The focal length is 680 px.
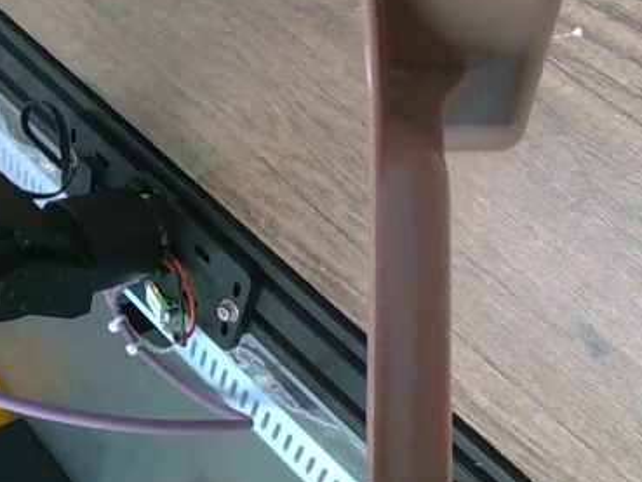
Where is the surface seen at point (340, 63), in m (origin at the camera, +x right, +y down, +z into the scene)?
(0.010, -0.089, 0.348)

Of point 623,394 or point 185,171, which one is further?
point 185,171

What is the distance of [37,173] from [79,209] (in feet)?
0.572

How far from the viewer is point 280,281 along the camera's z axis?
41.9 centimetres

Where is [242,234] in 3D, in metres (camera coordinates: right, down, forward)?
(-0.048, -0.004, 0.434)

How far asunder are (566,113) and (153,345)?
371mm

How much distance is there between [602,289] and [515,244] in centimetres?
4.5

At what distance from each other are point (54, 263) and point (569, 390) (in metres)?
0.280

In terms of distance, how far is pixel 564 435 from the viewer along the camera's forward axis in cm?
31.4

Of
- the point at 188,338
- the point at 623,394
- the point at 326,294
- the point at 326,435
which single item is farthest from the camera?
the point at 188,338

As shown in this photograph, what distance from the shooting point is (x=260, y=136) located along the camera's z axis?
40.1 cm

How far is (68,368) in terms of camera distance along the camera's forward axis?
645 mm

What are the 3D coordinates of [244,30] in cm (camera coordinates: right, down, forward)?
(-4.1, -11.5, 38.7)

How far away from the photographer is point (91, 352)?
0.607 m

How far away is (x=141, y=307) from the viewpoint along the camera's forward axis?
534 millimetres

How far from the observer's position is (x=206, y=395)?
497 millimetres

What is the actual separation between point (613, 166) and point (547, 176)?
0.097ft

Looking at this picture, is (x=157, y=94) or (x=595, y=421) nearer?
(x=595, y=421)

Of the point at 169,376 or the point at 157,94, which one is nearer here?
the point at 157,94

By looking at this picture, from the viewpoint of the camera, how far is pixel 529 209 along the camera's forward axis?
0.975ft

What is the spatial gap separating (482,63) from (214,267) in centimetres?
35.7

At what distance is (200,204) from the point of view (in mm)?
452

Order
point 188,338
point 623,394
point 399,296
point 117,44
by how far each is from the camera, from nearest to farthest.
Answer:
1. point 399,296
2. point 623,394
3. point 117,44
4. point 188,338
